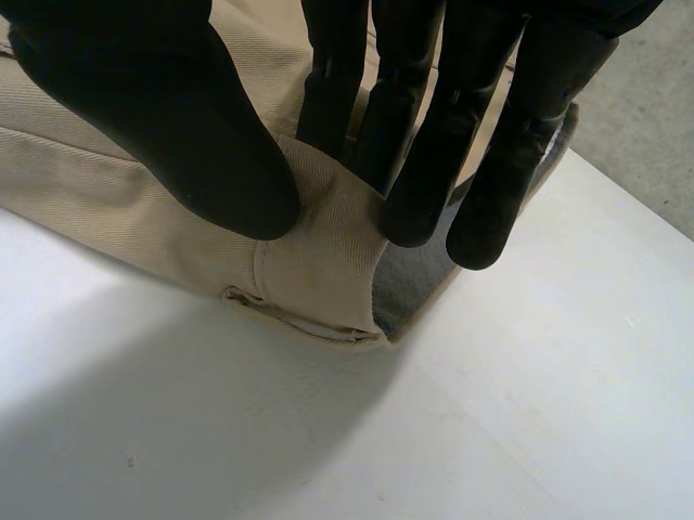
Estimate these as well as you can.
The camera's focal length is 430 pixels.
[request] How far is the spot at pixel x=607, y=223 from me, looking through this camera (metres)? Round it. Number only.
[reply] 0.43
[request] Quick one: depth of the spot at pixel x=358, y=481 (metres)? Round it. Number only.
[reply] 0.13
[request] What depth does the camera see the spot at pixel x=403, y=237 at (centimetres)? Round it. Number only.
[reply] 12
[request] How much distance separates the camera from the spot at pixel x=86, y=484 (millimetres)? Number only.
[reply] 101
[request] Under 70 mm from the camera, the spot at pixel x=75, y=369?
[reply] No.
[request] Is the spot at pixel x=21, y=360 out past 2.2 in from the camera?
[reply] Yes.
